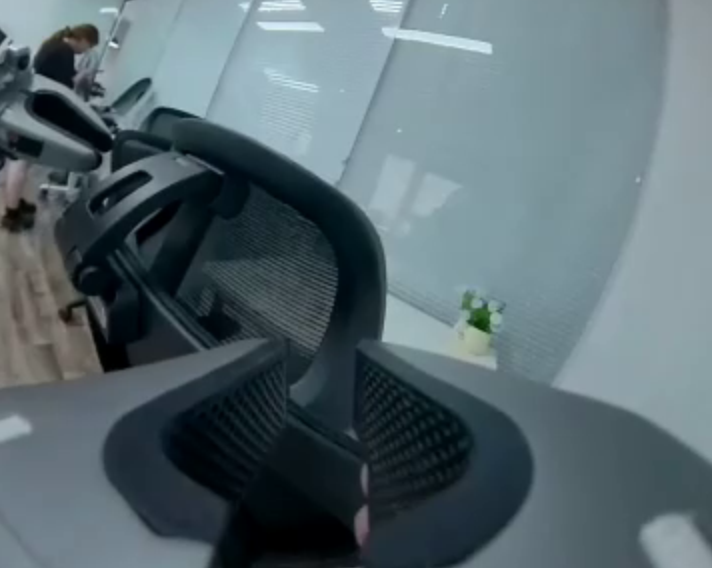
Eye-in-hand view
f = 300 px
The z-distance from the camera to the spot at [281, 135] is 1286 mm.
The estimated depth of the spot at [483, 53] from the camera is 866 mm.
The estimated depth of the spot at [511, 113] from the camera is 882 mm.
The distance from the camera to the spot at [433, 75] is 958 mm.
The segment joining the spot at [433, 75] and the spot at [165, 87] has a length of 1988 mm.
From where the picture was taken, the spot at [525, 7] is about 753 mm away.
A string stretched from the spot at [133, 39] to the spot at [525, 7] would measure 3430 mm.
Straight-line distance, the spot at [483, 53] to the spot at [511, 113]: 262 mm.
